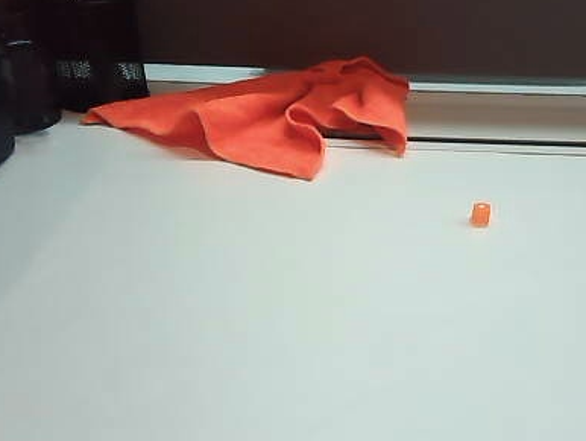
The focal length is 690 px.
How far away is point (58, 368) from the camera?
0.351 meters

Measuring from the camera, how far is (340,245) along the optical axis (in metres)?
0.439

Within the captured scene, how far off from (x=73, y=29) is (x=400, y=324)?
42.7 centimetres

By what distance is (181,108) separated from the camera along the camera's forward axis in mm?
605

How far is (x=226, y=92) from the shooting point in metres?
0.632

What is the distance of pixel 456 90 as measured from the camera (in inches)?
27.16

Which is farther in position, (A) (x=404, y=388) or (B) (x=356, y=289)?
(B) (x=356, y=289)

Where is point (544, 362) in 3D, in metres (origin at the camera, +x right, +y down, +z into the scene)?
(0.125, 0.071, 0.331)

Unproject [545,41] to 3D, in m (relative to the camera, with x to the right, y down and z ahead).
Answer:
(0.242, -0.172, 0.643)

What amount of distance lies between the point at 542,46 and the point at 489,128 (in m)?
0.116

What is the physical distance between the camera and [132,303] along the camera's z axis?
0.396 metres

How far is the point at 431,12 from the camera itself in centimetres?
64.9

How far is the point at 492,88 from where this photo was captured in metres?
0.685

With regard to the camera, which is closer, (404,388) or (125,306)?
(404,388)

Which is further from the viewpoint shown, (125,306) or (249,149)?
(249,149)

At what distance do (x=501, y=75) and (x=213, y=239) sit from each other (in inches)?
14.56

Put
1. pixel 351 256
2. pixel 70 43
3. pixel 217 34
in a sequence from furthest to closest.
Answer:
pixel 217 34, pixel 70 43, pixel 351 256

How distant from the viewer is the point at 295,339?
35.9 cm

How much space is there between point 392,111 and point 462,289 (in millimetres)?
236

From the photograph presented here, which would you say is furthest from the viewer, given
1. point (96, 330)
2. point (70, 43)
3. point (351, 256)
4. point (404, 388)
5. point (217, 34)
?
point (217, 34)

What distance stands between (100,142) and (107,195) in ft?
0.339

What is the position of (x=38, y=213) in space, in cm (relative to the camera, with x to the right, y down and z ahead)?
(-17.0, -0.4, 49.4)

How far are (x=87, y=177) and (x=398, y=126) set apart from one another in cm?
24.4
